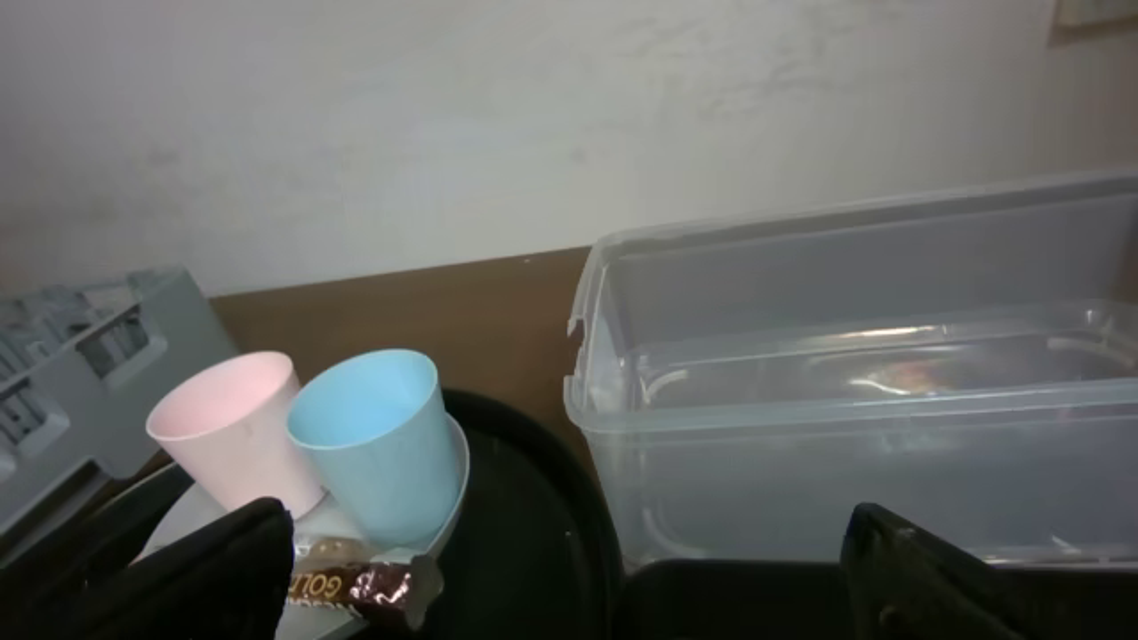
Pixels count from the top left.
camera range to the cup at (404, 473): 266mm
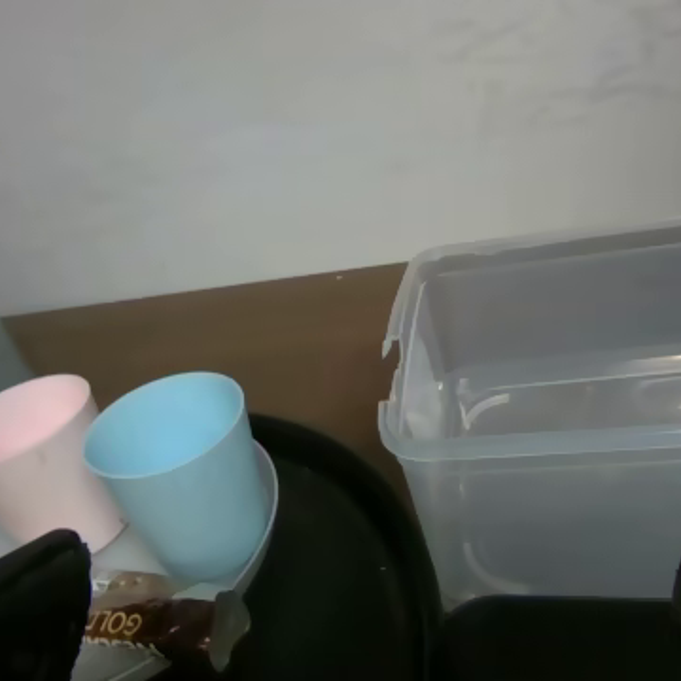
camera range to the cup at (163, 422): 313mm
